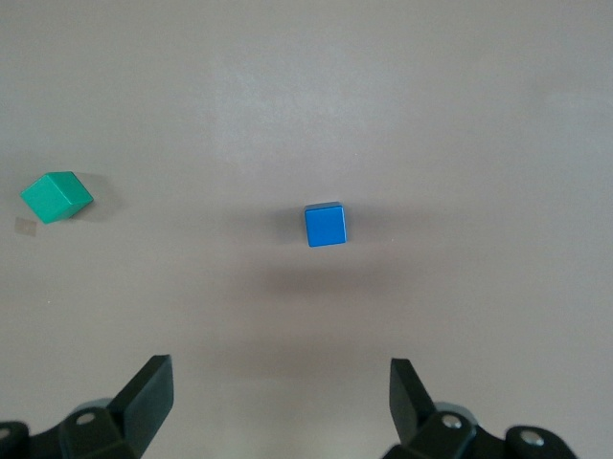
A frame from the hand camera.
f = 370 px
[request] A cursor meant for the blue cube at column 327, row 225 was placed on the green cube at column 56, row 196 by mistake. Which direction, as seen in this photo, corrects it: left or right?
[reply] right
[request] Starting at the blue cube at column 327, row 225 in the picture, which direction, right or left, leads horizontally to the green cube at column 56, row 196?
[reply] left
